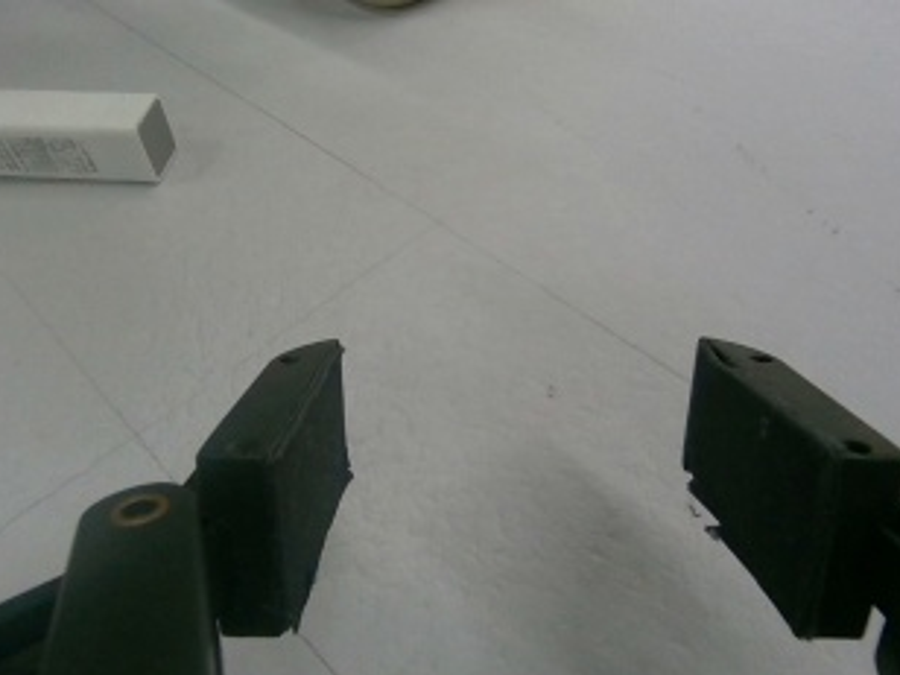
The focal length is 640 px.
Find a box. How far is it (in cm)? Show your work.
Position in the image: (4, 135)
Endpoints: (6, 175), (9, 91)
Apparent size = sqrt((9 - 6)^2 + (175 - 91)^2) = 84 px
Real size: about 2.4 cm
Depth = focal length * real size / apparent size = 640 * 2.4 / 84 = 18.3 cm
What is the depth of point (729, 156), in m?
0.194
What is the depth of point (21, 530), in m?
0.124
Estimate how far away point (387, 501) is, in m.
0.127
